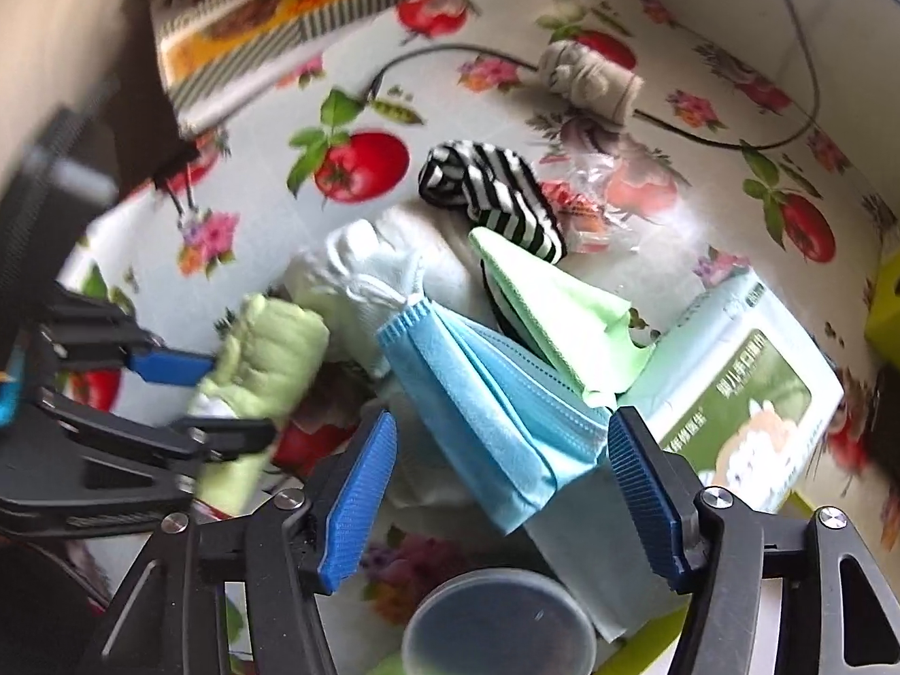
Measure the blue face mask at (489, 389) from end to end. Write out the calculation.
True span ≈ 8.0 cm
Opposite edges: (420, 300), (564, 484)
Span in pixels = √((564 - 420)² + (484 - 300)²) = 234 px
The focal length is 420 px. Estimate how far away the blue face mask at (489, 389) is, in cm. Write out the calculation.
Depth = focal length · true span / span in pixels = 420 · 8.0 / 234 = 14.4 cm
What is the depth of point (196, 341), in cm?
20.8
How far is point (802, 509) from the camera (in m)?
0.159
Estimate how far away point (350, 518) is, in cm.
7.8
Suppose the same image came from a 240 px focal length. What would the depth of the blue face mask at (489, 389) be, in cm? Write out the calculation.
Depth = focal length · true span / span in pixels = 240 · 8.0 / 234 = 8.2 cm
